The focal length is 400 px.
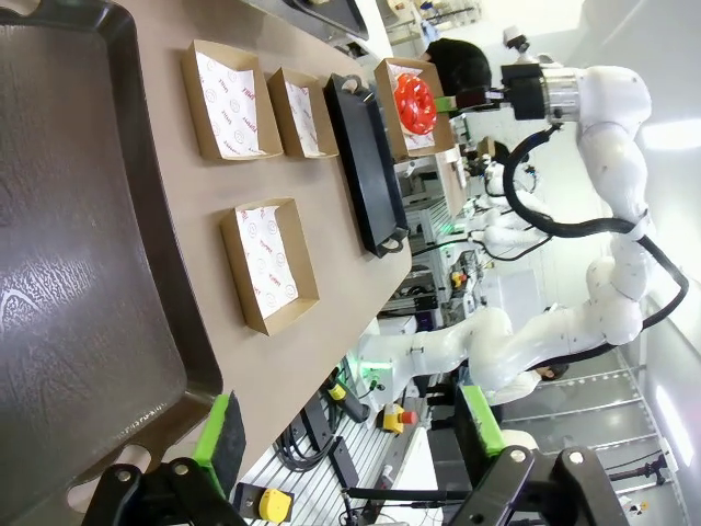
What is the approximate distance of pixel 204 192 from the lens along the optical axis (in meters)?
0.396

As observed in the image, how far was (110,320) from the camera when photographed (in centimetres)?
26.9

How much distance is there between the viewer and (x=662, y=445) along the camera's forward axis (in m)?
2.756

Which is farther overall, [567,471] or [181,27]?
[181,27]

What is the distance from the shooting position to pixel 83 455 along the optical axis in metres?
0.220

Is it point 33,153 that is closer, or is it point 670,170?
point 33,153

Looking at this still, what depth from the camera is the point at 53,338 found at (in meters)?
0.221

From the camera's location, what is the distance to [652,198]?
292.4 centimetres

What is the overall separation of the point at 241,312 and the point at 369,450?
2.414ft

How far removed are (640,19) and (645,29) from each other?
11.5 cm

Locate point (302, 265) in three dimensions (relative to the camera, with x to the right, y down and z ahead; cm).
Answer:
(-6.3, -0.4, 53.0)

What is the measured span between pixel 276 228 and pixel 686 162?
11.016ft

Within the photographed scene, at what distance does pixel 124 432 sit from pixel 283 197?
13.76 inches

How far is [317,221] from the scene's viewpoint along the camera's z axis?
24.34 inches

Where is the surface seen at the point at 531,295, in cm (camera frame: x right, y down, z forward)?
(117.5, 17.3, 238.3)

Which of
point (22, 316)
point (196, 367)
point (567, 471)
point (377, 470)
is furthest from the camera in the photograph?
point (377, 470)

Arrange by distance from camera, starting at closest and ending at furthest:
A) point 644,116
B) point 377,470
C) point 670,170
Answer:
point 644,116 → point 377,470 → point 670,170

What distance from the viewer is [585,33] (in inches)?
132.96

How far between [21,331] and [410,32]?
4352mm

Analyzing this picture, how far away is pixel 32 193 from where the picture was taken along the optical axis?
216mm

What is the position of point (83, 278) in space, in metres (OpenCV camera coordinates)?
(-0.200, 0.008, 0.252)

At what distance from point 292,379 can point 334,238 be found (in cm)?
26.3
